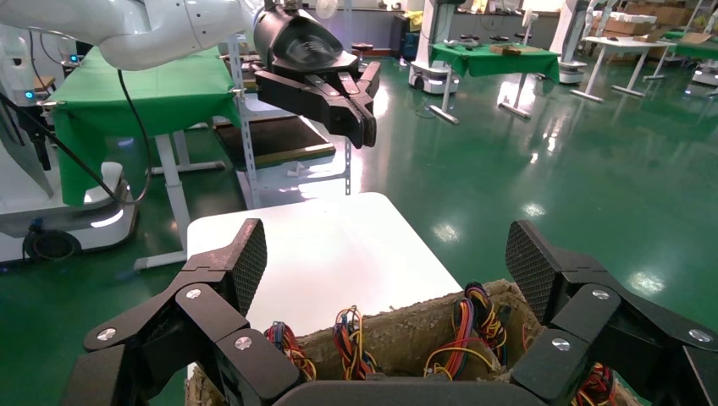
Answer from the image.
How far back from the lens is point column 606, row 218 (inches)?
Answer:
85.4 in
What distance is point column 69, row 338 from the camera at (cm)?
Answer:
129.3 cm
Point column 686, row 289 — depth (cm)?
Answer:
170.7 cm
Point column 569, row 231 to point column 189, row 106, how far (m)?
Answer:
1.990 m
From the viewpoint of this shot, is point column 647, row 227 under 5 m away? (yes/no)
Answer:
yes
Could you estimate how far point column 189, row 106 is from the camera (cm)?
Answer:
126.8 cm
